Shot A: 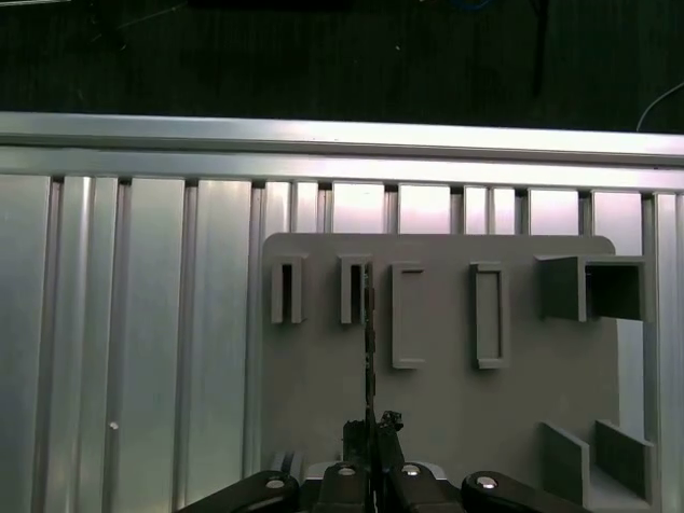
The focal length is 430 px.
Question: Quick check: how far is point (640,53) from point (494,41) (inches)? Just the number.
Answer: 15.7

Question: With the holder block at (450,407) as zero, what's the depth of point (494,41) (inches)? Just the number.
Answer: 34.2

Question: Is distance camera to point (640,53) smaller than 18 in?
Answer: No

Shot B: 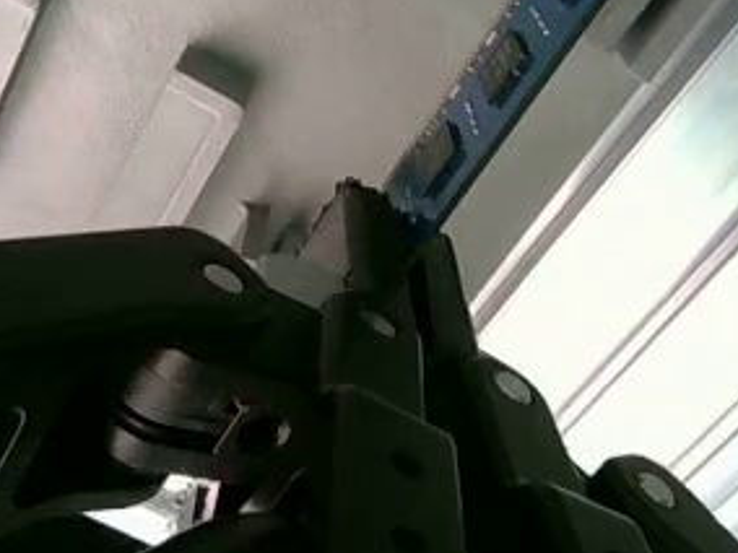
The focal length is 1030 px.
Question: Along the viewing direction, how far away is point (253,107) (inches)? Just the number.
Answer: 9.2

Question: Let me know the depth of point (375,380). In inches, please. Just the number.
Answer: 4.5

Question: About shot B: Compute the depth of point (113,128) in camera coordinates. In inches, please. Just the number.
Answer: 9.2

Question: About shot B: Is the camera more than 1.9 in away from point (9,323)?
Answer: Yes

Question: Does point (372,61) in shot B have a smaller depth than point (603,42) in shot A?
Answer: Yes

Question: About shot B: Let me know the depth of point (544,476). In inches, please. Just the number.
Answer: 4.5

